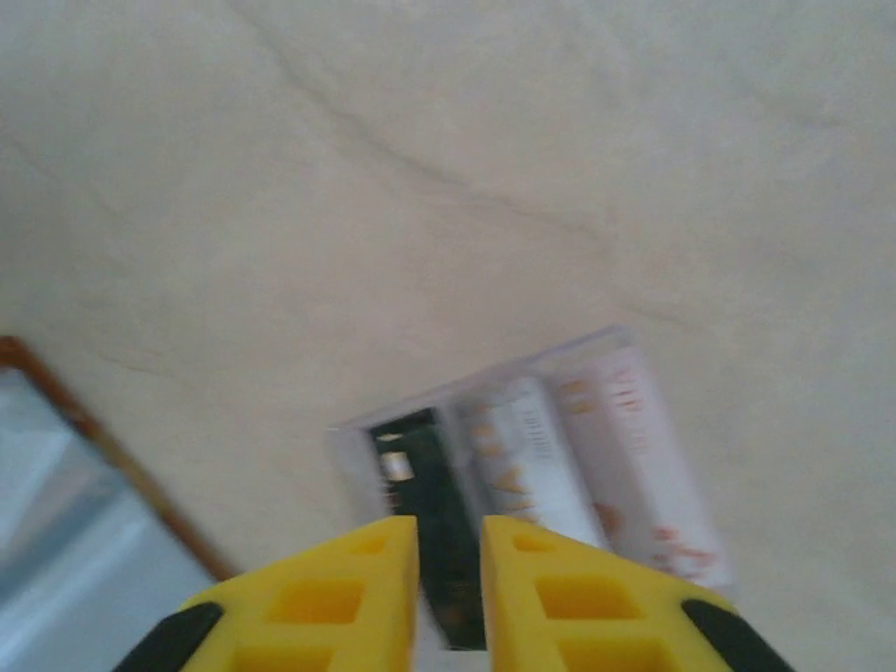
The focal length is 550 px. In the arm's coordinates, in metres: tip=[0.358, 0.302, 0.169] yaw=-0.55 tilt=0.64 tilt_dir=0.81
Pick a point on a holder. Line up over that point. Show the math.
Holder: pixel (84, 538)
Going straight down, the gripper lands at: (402, 481)
Error right in the picture ≈ -0.125 m
Error up in the picture ≈ -0.022 m
Picture right, in the arm's axes = (cos(yaw), sin(yaw)) = (cos(-0.55), sin(-0.55)) = (0.853, -0.523)
Picture up, in the arm's axes = (-sin(yaw), cos(yaw)) = (0.523, 0.853)
Move = error right * picture right + error up * picture up = -0.125 * (0.853, -0.523) + (-0.022) * (0.523, 0.853) = (-0.118, 0.047) m
Target = tip + move = (0.358, 0.302) + (-0.118, 0.047) = (0.240, 0.349) m
Length of the move = sqrt((-0.118)^2 + 0.047^2) = 0.127 m
Already lined up (within 0.02 m)? 0.127 >= 0.02, so no
